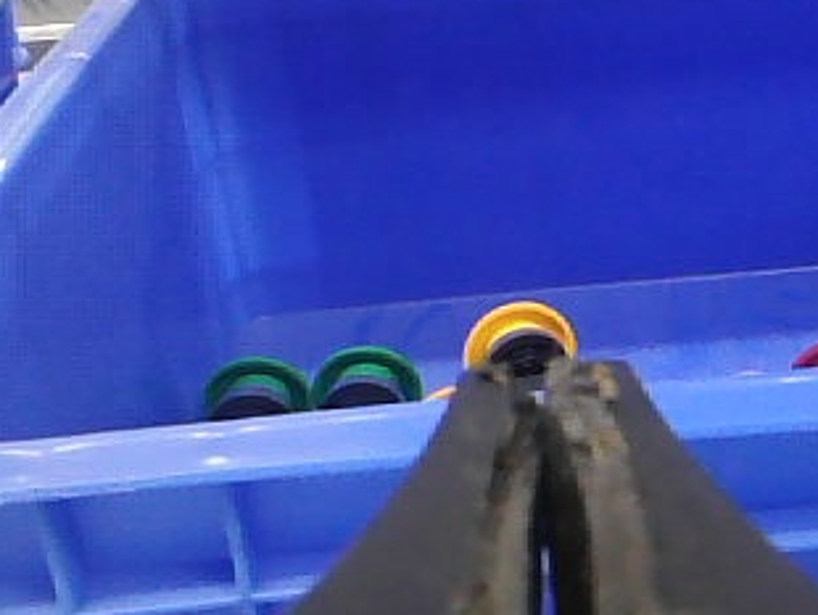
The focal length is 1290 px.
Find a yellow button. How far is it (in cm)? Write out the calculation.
Location: (515, 336)
Opposite edges: (468, 339), (576, 339)
Apparent span = 576 - 468 = 108 px
True span ≈ 3.6 cm
Distance from the camera = focal length · true span / apparent span = 1290 · 3.6 / 108 = 43.0 cm
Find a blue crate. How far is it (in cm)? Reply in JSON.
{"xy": [91, 465], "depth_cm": 20.5}
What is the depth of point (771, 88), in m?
0.517
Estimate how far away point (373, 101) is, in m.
0.508
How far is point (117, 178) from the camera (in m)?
0.395
